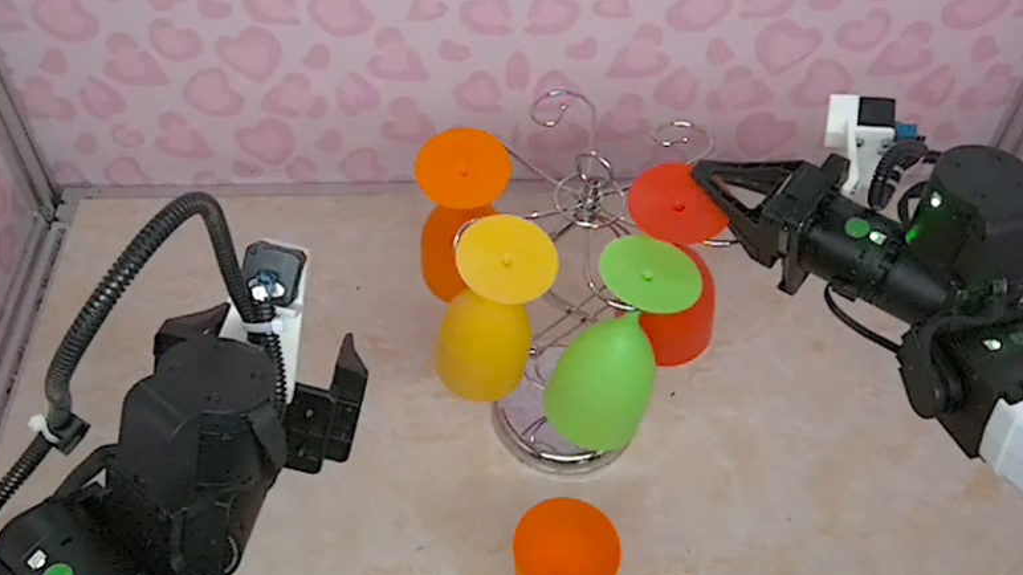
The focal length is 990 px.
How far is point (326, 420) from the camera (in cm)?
59.2
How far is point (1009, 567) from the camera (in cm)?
91.8
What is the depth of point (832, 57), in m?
1.130
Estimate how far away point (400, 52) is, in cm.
111.1
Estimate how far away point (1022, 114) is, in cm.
116.6
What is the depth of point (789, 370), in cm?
106.1
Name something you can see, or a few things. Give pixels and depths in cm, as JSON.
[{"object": "orange plastic wine glass", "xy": [567, 562], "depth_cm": 75.7}]
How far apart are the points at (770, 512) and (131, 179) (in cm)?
85.3
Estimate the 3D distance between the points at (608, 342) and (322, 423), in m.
0.248
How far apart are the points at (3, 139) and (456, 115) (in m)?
0.537
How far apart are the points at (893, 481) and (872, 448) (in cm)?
3.9
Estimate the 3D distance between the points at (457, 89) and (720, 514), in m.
0.551
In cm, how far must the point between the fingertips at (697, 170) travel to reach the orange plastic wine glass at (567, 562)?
31.2
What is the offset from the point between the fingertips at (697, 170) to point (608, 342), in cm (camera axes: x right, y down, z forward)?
-6.5, 12.8, 0.9
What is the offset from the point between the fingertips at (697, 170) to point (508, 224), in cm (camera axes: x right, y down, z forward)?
-14.1, 4.1, -0.6
